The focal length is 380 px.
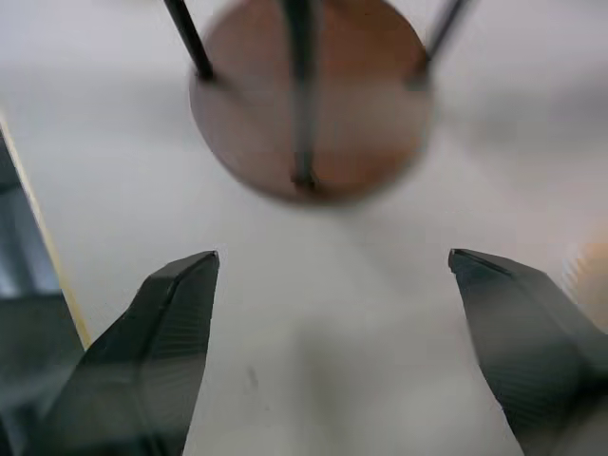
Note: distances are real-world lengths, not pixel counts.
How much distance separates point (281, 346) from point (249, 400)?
2.2 cm

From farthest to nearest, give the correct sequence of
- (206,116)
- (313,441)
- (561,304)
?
(206,116) → (313,441) → (561,304)

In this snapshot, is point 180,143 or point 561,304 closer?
point 561,304

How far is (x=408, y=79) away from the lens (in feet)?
0.56

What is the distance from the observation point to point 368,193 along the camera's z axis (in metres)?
0.16

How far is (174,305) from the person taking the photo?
0.230ft

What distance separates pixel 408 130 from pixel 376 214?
42 mm

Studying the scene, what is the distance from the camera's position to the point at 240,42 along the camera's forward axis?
0.580 feet

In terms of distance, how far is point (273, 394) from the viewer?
0.453 ft

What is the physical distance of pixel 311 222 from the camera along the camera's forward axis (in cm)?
15.9

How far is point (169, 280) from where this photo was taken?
7.5cm

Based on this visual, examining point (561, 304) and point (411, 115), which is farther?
point (411, 115)

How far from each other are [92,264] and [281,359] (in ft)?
0.29

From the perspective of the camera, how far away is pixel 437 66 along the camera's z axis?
17.4 centimetres

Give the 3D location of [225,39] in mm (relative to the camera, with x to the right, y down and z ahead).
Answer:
(-35, -90, 177)

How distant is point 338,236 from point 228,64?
0.10 meters

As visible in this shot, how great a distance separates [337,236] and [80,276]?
0.362 ft

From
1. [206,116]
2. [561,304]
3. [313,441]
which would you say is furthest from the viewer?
[206,116]

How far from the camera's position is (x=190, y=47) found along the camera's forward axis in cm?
14.9

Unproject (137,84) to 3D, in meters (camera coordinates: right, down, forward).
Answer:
(-0.075, -0.067, 0.174)

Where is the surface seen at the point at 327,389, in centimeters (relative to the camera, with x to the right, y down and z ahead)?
(1.1, 6.0, 13.9)

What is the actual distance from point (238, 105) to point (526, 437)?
0.505 ft

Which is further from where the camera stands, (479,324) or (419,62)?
(419,62)
